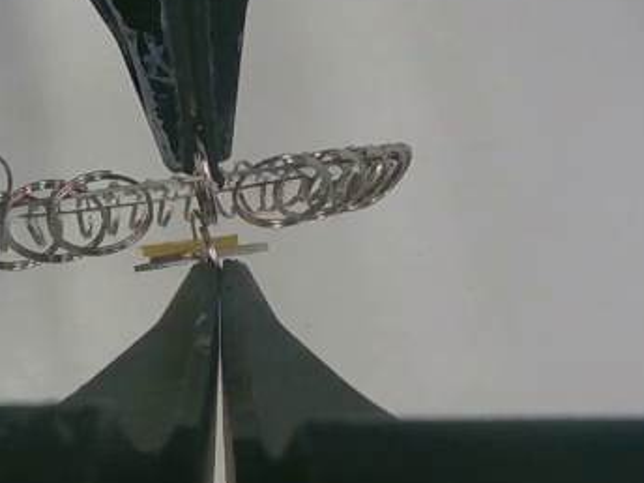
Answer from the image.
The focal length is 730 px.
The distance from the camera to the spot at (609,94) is 64.3 cm.
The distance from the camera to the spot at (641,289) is 64.2 cm.
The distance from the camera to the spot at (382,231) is 53.5 cm.
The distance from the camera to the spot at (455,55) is 57.5 cm.
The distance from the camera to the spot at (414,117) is 55.4 cm.
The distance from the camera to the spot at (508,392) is 57.5 cm.
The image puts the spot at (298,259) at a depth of 50.4 cm.
